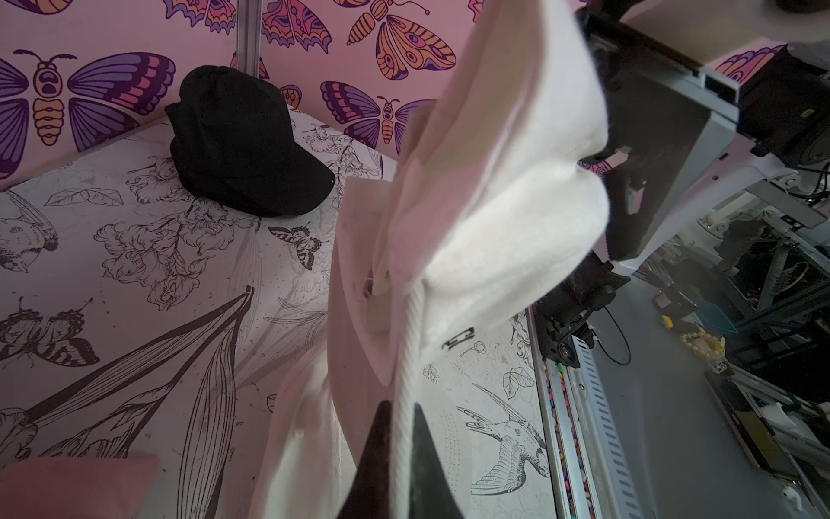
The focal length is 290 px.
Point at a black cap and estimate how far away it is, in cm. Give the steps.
Pixel: (240, 161)
Edges: (183, 184), (289, 116)
Apparent size = sqrt((289 - 183)**2 + (184 - 116)**2) = 126 px
True size ~ 17.2 cm
Distance = focal length * true size / apparent size = 290 * 17.2 / 126 = 39.6 cm
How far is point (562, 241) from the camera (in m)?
0.071
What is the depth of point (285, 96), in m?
0.721
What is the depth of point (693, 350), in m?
0.663
